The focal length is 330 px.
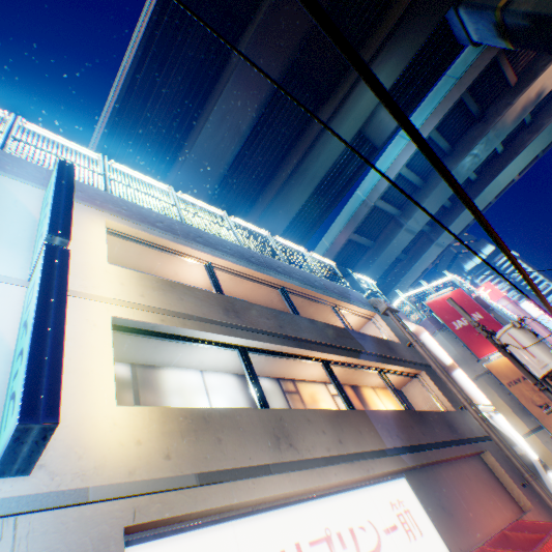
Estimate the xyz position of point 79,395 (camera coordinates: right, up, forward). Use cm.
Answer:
(-242, -147, 394)

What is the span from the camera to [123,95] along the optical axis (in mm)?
18078

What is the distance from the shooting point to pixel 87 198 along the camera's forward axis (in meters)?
7.51

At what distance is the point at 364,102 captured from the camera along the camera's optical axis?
22.1 m

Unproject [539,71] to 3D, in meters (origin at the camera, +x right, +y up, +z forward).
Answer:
(18.82, 14.55, 24.98)

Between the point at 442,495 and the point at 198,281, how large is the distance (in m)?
8.01

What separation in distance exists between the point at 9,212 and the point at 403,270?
34.6 m

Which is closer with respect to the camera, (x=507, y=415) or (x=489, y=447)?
(x=489, y=447)

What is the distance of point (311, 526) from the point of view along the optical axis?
4.77 m

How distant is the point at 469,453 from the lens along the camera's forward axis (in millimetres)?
9425

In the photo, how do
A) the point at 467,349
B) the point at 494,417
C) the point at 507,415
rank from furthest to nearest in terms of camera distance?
the point at 467,349 > the point at 507,415 > the point at 494,417

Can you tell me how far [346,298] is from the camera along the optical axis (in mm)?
13433

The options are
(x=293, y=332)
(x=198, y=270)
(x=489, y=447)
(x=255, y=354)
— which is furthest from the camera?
(x=489, y=447)

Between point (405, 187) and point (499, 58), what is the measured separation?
1014cm

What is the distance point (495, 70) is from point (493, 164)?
818cm

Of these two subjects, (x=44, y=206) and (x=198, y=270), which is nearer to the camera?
(x=44, y=206)

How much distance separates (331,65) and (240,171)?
853 centimetres

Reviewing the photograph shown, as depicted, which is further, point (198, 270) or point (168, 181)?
point (168, 181)

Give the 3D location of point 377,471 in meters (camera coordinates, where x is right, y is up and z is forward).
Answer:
(1.95, -3.79, 6.30)

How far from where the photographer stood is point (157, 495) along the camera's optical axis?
3.62 metres

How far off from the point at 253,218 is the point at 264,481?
2205 centimetres

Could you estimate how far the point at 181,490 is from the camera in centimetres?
382

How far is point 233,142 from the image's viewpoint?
20.5 meters
